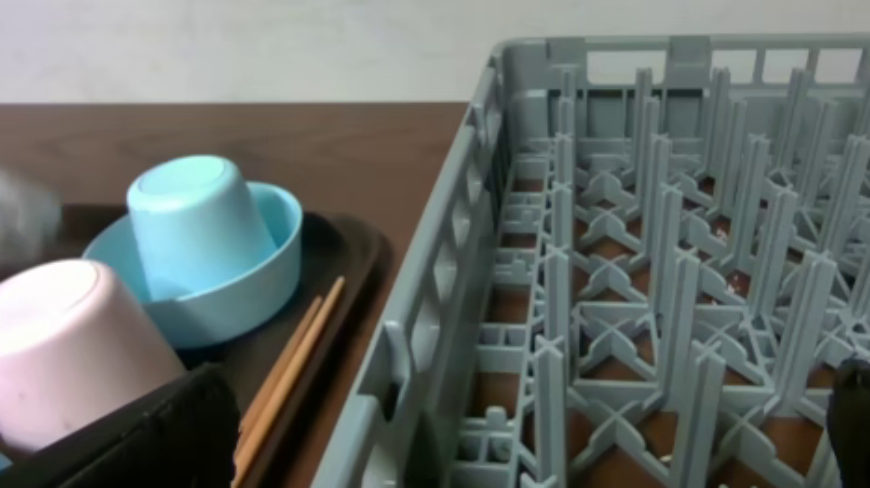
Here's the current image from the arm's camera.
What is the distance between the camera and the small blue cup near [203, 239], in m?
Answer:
~0.310 metres.
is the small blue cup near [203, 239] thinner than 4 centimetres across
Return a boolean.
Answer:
False
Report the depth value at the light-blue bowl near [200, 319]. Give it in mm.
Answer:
~322 millimetres.
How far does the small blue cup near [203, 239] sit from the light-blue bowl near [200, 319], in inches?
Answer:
~1.8 inches.
